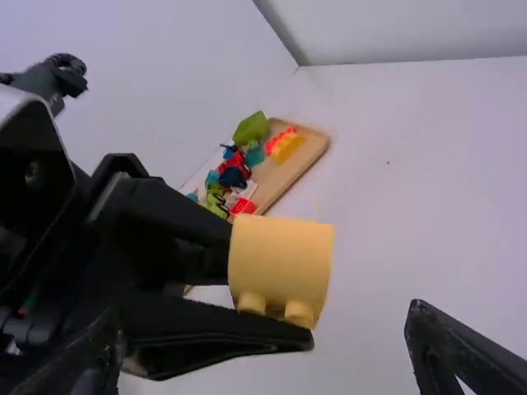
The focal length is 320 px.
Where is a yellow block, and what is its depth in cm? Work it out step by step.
Pixel: (278, 257)
Edge pixels: (228, 266), (329, 277)
Size in the image = √((329 - 228)² + (277 - 266)²) = 102 px
Actual size ≈ 3.2 cm
Depth = focal length × actual size / size in the image = 320 × 3.2 / 102 = 10.0 cm
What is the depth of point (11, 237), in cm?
9.8
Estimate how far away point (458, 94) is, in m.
0.382
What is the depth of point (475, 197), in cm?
28.1
